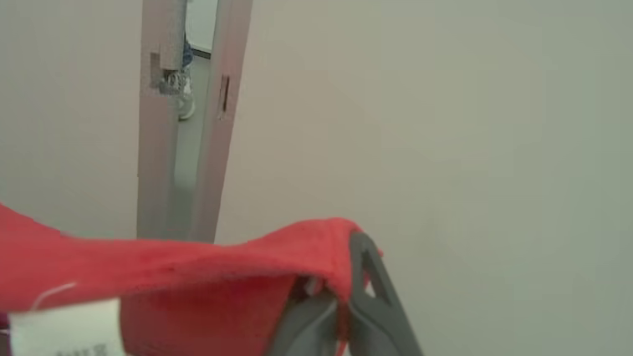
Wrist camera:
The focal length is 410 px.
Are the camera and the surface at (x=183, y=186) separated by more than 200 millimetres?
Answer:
Yep.
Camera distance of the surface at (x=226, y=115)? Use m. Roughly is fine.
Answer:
0.45 metres.
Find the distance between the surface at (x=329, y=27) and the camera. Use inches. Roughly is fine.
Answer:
16 inches.
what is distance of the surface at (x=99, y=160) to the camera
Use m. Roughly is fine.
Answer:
0.48 metres.
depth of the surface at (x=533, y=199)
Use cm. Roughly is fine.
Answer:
46 centimetres.
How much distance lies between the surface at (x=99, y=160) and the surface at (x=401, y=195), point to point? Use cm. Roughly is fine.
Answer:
35 centimetres.
